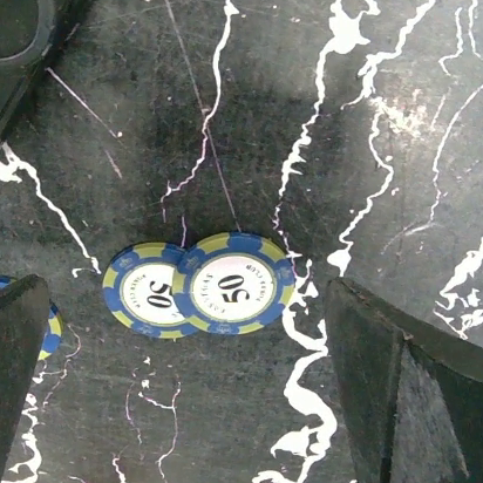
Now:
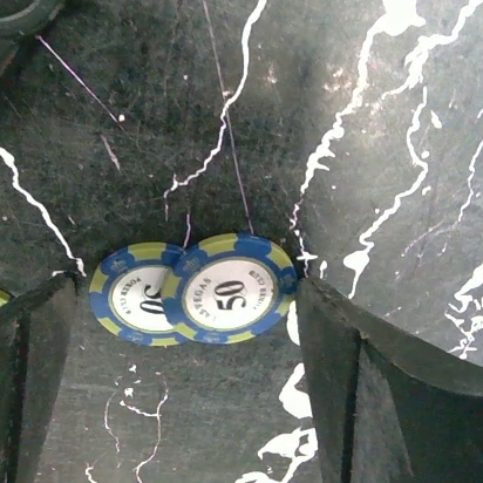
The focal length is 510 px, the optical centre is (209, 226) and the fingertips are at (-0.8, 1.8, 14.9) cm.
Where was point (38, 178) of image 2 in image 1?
[56, 187]
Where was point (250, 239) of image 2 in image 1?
[241, 236]
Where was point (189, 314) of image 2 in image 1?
[199, 307]
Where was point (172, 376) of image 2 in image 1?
[183, 369]
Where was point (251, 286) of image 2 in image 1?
[251, 280]
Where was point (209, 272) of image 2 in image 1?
[210, 268]
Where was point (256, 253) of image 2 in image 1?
[249, 248]
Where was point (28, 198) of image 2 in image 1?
[49, 205]
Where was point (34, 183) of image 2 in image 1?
[53, 191]
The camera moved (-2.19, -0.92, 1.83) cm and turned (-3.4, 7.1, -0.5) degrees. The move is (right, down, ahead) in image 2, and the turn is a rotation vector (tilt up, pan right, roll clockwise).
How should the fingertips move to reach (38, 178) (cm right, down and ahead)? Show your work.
Match in image 1: (56, 187)
Lens distortion: small
Corrected for the turn = (56, 187) rotated by (3.4, -7.1, 0.5) degrees = (-17, 152)
Disparity in x = -17 - 38 = -55 px
Pixels from centre = -17 - 209 = -226 px
Depth = (focal length × move right - pixels from centre × move ahead) / disparity = (510 × (-2.19) - (-226) × 1.83) / (-55) = (-1116.9 - (-413.58)) / (-55) = -703.32 / (-55) = 12.8 cm
Right of the camera = (x - centre x) × depth / focal length = (38 - 209) × 12.8 / 510 = -4.3 cm
Down from the camera = (y - centre y) × depth / focal length = (178 - 226) × 12.8 / 510 = -1.2 cm
From the fingertips = (right, down, depth) - fingertips = (-4.3, -1.2, 12.8) - (-0.8, 1.8, 14.9) = (-3.5, -3.0, -2.1) cm
Would the fingertips close on that exact spot? no
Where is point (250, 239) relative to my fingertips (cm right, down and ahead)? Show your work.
Match in image 1: (241, 236)
Lens distortion: small
Corrected for the turn = (241, 236) rotated by (3.4, -7.1, 0.5) degrees = (178, 206)
Disparity in x = 178 - 250 = -72 px
Pixels from centre = 178 - 209 = -31 px
Depth = (focal length × move right - pixels from centre × move ahead) / disparity = (510 × (-2.19) - (-31) × 1.83) / (-72) = (-1116.9 - (-56.73)) / (-72) = -1060.17 / (-72) = 14.7 cm
Right of the camera = (x - centre x) × depth / focal length = (250 - 209) × 14.7 / 510 = 1.2 cm
Down from the camera = (y - centre y) × depth / focal length = (239 - 226) × 14.7 / 510 = 0.4 cm
From the fingertips = (right, down, depth) - fingertips = (1.2, 0.4, 14.7) - (-0.8, 1.8, 14.9) = (2.0, -1.4, -0.2) cm
Would the fingertips close on that exact spot? maybe
